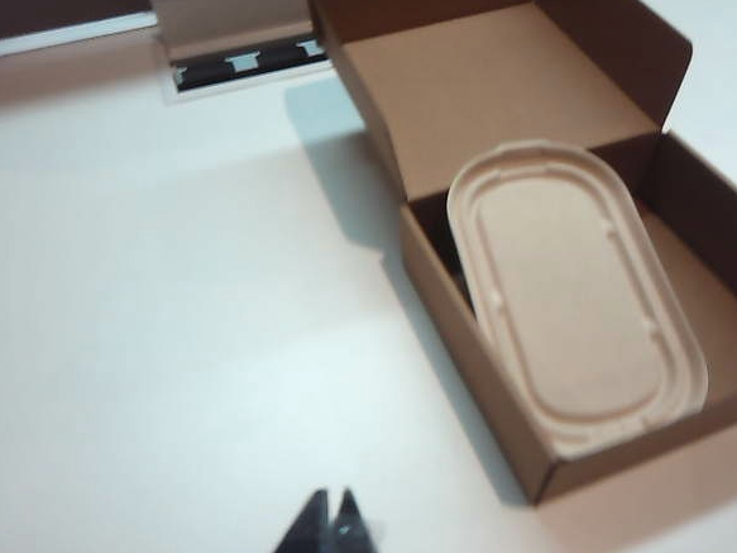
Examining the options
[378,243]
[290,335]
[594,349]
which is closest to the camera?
[594,349]

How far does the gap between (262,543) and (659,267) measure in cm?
28.4

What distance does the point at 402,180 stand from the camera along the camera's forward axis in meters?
0.368

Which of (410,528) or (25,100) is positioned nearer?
(410,528)

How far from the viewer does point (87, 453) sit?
335 mm

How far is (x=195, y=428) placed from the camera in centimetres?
34.1

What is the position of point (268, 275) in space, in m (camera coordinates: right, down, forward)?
(-0.071, -0.001, 0.412)

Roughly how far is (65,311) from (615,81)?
0.431 metres

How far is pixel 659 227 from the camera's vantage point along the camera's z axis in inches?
16.58

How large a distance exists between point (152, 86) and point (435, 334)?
0.389 m

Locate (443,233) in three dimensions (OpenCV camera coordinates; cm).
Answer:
(5.2, -3.0, 39.4)

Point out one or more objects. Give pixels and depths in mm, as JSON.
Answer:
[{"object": "paper box", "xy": [481, 344], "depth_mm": 297}, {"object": "lid", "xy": [575, 300], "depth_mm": 346}]

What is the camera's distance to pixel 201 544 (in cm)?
29.9

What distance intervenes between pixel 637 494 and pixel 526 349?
9.5 centimetres

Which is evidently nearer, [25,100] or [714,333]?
[714,333]

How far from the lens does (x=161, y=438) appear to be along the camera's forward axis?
1.108 feet

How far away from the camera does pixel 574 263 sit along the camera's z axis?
35.7cm

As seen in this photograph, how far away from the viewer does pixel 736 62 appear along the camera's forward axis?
0.557 meters
